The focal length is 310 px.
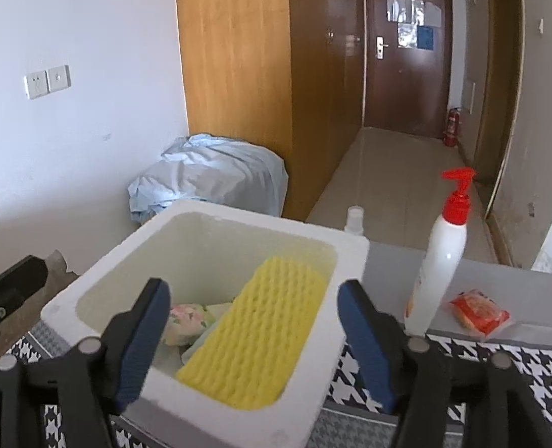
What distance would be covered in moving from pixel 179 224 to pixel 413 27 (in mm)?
3666

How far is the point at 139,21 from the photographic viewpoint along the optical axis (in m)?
1.02

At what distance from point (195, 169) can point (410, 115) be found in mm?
2969

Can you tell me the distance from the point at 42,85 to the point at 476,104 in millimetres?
3138

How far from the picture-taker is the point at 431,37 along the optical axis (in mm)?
2686

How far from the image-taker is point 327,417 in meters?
0.25

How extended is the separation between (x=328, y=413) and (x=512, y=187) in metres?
1.84

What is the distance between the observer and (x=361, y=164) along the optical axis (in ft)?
8.55

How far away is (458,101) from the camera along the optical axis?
9.634 ft

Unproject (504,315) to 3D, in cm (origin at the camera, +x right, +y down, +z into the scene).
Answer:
(29.2, 12.1, 30.3)

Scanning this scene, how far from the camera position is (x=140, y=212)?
3.961 feet

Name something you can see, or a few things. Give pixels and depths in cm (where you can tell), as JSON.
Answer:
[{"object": "pump bottle", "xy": [442, 258], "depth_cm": 27.0}, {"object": "foam box", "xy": [282, 430], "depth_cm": 11.3}, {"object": "yellow foam net", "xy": [252, 344]}, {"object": "table", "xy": [545, 374]}]

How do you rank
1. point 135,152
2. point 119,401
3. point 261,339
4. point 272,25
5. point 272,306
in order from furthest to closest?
point 135,152 > point 272,25 > point 272,306 > point 261,339 > point 119,401

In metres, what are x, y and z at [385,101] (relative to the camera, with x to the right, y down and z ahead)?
(1.318, -1.430, 3.309)

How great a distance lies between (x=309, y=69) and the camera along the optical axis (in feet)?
4.65

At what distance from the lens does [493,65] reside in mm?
1775

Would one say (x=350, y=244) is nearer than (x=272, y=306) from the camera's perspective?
No

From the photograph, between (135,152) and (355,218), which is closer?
(355,218)
